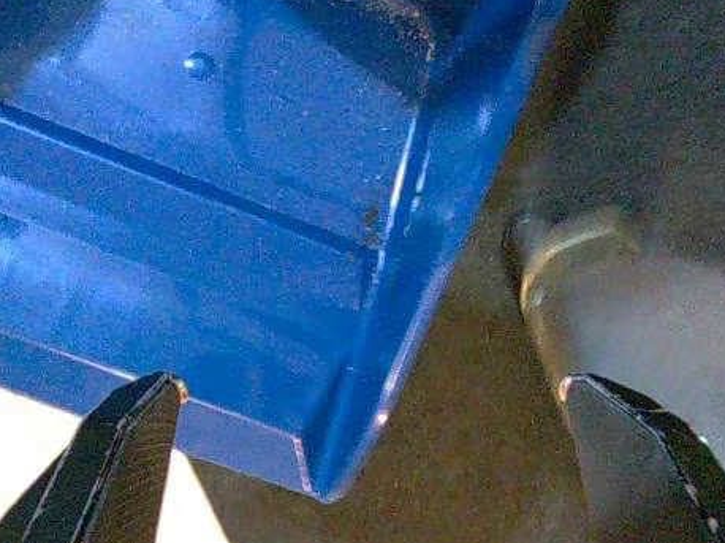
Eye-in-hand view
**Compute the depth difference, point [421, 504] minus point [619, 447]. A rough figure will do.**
56 cm

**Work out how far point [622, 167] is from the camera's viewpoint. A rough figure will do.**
57 cm

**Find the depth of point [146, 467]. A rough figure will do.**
9 cm

